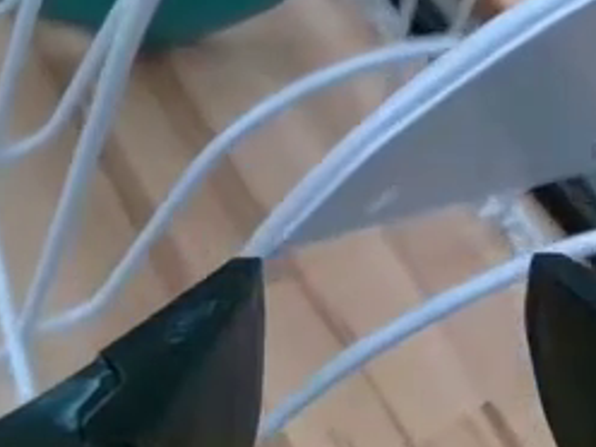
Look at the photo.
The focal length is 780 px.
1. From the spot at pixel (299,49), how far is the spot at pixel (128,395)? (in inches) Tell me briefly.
Just about 14.3 inches.
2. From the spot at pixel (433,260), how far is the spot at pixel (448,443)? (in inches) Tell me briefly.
Just about 3.3 inches.
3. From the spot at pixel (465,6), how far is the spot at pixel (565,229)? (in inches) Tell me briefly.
Just about 6.5 inches.
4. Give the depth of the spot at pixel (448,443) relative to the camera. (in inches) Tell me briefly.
It's about 12.4 inches away.
